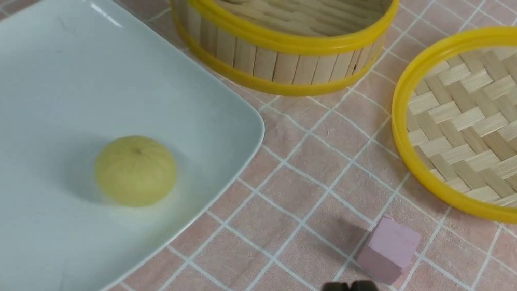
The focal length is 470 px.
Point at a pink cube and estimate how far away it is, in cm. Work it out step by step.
Pixel: (390, 249)
Opposite edges: (366, 237), (409, 264)
Apparent size = sqrt((409 - 366)**2 + (264 - 237)**2) = 51 px
Physical size ~ 3.9 cm
Depth = focal length * physical size / apparent size = 470 * 3.9 / 51 = 35.9 cm
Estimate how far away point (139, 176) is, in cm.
32.9
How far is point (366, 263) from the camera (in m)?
0.374
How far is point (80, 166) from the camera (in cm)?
36.8
